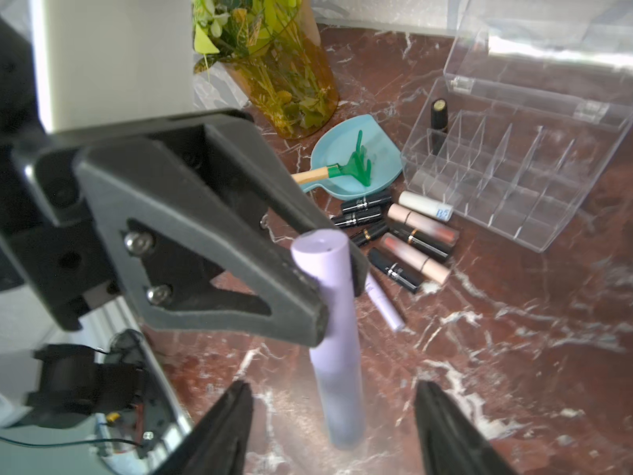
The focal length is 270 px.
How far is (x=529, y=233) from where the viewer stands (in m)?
0.293

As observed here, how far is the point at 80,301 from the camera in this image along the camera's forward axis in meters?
0.107

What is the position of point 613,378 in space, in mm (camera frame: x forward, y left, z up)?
(225, -268, -118)

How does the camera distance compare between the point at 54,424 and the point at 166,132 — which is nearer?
the point at 166,132

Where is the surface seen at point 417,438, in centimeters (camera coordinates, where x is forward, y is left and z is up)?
(27.2, -10.6, -19.6)

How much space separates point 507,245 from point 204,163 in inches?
12.98

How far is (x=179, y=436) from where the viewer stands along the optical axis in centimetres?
39.2

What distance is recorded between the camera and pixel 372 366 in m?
0.316

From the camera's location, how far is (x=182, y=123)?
0.346 feet

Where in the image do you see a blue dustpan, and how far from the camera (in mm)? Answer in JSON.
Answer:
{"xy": [331, 151], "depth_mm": 463}

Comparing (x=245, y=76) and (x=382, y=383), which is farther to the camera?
(x=245, y=76)

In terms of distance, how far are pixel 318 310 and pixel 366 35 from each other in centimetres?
63.0

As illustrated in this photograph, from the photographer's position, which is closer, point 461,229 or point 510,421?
point 510,421

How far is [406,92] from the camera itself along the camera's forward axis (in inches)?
17.55

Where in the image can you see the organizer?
(544, 214)

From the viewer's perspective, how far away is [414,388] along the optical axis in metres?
0.289

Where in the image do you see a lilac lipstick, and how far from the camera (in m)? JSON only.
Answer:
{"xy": [340, 411], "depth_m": 0.094}

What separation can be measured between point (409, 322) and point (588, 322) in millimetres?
171

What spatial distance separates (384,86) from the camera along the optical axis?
0.472 m

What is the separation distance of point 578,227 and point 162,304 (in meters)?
0.387
